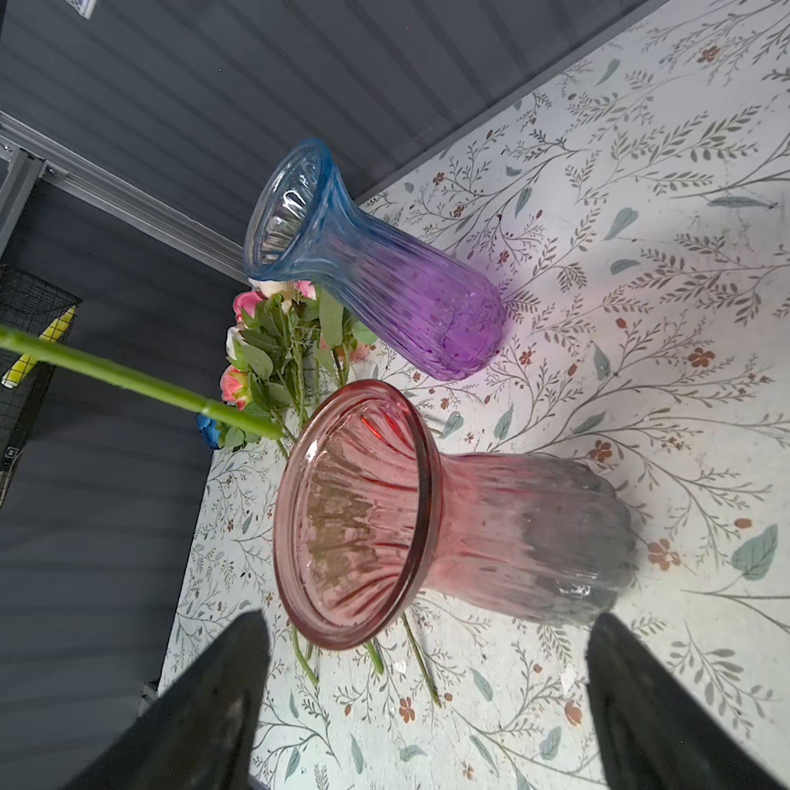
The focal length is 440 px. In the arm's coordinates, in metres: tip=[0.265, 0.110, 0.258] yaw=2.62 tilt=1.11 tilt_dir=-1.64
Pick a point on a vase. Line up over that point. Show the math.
Vase: at (425, 303)
Spot straight below the gripper: (699, 627)
Gap right in the picture ≈ -0.120 m
Gap up in the picture ≈ 0.218 m
Picture right, in the arm's axes = (cos(yaw), sin(yaw)) = (cos(2.62), sin(2.62)) = (-0.867, 0.498)
Picture up, in the arm's axes = (-sin(yaw), cos(yaw)) = (-0.498, -0.867)
Move = gap right × picture right + gap up × picture up = -0.120 × (-0.867, 0.498) + 0.218 × (-0.498, -0.867) = (-0.005, -0.249) m
Goal = tip + move = (0.265, 0.110) + (-0.005, -0.249) = (0.260, -0.139) m
Length of the move = √((-0.005)² + (-0.249)²) = 0.249 m
Lined up already (within 0.02 m)? 0.249 ≥ 0.02, so no
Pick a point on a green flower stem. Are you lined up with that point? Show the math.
Green flower stem: at (430, 681)
Spot straight below the gripper: (699, 627)
Gap right in the picture ≈ -0.214 m
Gap up in the picture ≈ -0.037 m
Picture right, in the arm's axes = (cos(yaw), sin(yaw)) = (cos(2.62), sin(2.62)) = (-0.867, 0.498)
Picture up, in the arm's axes = (-sin(yaw), cos(yaw)) = (-0.498, -0.867)
Move = gap right × picture right + gap up × picture up = -0.214 × (-0.867, 0.498) + (-0.037) × (-0.498, -0.867) = (0.204, -0.074) m
Goal = tip + move = (0.265, 0.110) + (0.204, -0.074) = (0.469, 0.036) m
Length of the move = √(0.204² + (-0.074)²) = 0.217 m
Lined up (within 0.02 m)? 0.217 ≥ 0.02, so no
